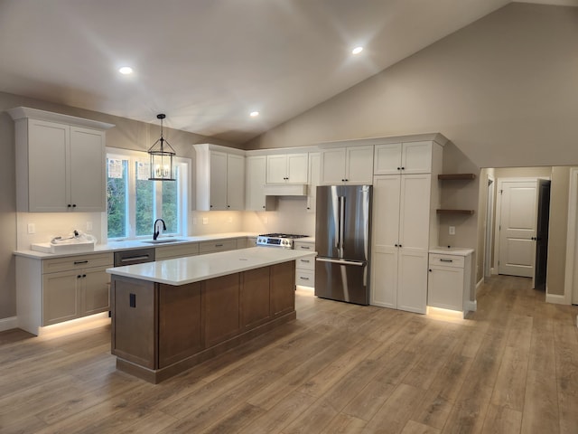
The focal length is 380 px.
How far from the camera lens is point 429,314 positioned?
5031 millimetres

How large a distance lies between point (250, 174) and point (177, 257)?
2.24m

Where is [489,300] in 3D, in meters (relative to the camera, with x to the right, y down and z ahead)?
(3.08, 1.28, 5.80)

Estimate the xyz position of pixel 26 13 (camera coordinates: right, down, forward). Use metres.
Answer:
(-2.11, -1.64, 3.05)

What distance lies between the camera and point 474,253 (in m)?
5.26

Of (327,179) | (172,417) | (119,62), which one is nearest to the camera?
(172,417)

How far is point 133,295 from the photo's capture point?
3.13 meters

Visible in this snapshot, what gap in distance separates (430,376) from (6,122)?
4.93m

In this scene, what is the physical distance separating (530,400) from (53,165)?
16.4 ft

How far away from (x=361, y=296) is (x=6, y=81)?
4888 millimetres

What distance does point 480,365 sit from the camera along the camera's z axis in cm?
346

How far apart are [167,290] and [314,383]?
141 centimetres

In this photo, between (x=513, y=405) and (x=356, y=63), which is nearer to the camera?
(x=513, y=405)

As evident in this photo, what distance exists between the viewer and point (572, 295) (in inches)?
221

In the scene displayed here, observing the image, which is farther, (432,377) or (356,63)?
(356,63)

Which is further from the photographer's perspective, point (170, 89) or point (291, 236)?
point (291, 236)

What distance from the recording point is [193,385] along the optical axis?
117 inches

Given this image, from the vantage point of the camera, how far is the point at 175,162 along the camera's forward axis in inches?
238

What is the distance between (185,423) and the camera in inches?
97.2

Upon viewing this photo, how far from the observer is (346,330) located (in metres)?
4.34

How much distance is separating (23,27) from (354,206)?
4.11 metres

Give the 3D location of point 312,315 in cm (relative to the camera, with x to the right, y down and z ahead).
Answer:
(31, 126, 489)

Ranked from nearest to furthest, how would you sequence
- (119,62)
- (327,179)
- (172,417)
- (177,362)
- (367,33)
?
(172,417), (177,362), (119,62), (367,33), (327,179)
